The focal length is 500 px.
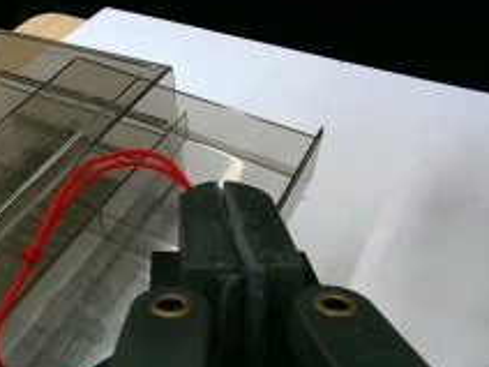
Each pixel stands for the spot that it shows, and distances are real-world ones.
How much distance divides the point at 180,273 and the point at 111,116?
0.16 meters

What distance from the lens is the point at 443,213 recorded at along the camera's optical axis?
0.33 m

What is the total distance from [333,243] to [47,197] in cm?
17.5

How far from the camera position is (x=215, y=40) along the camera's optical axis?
18.62 inches

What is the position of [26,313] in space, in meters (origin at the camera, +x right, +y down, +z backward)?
(-0.085, 0.050, -0.184)

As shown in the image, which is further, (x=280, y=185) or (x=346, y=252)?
(x=346, y=252)

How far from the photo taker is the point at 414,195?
33.7cm

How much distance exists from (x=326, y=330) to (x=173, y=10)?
1.10 metres

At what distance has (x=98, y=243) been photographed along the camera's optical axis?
211mm

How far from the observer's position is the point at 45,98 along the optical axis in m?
0.29

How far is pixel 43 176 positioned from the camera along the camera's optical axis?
0.656 ft

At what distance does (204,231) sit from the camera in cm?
9.4

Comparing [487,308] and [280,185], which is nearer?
[280,185]

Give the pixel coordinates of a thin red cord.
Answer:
[38, 247]

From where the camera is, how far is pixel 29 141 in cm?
26.9

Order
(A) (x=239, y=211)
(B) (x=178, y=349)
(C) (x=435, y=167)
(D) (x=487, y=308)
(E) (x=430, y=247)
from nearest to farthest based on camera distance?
(B) (x=178, y=349), (A) (x=239, y=211), (D) (x=487, y=308), (E) (x=430, y=247), (C) (x=435, y=167)

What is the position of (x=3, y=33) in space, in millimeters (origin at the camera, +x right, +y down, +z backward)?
(-139, -87, -272)

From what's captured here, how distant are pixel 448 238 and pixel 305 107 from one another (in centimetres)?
14.7
